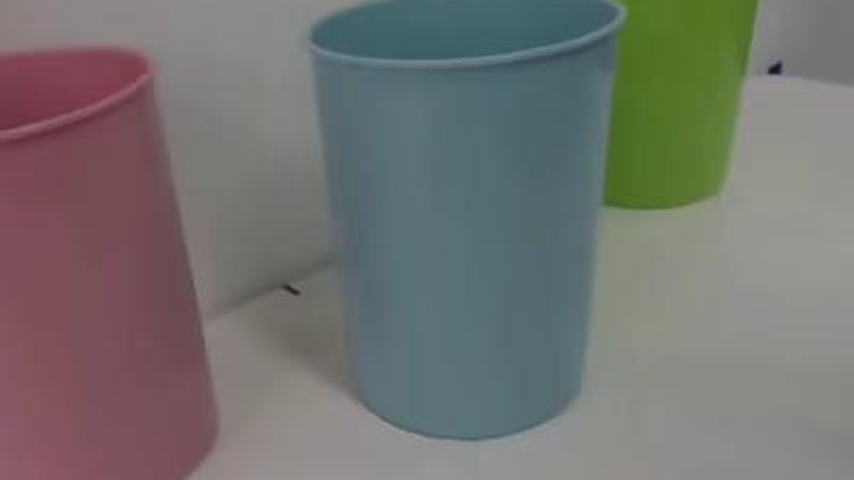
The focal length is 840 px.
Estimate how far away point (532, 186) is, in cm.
41.4
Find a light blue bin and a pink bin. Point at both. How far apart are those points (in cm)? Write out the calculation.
Light blue bin: pixel (464, 208), depth ≈ 41.5 cm
Pink bin: pixel (30, 282), depth ≈ 39.9 cm
Offset across the image ≈ 21.2 cm
Depth offset = 41.5 - 39.9 = 1.6 cm
Straight-line distance = sqrt(offset across the image^2 + depth offset^2) = sqrt(21.2^2 + 1.6^2) = 21.3 cm
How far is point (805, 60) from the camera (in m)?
1.027
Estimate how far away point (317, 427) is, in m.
0.528
